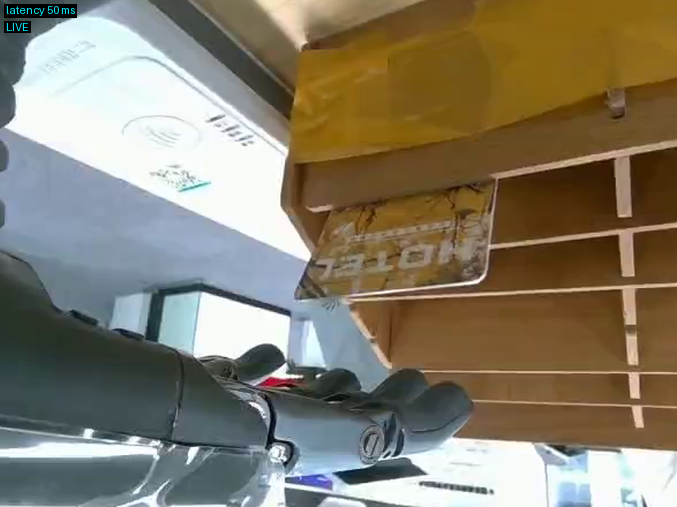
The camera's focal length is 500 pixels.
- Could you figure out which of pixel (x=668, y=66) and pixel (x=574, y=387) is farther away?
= pixel (x=574, y=387)
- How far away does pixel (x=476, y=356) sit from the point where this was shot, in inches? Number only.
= 8.4
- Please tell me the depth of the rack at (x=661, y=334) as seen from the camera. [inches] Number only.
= 7.3
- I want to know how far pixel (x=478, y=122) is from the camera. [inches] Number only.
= 5.6
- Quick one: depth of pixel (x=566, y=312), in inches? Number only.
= 8.1
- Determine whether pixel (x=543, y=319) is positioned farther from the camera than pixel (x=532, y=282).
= yes
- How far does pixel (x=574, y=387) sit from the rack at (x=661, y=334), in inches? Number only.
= 1.7
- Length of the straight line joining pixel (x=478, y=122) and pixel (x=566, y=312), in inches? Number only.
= 4.0
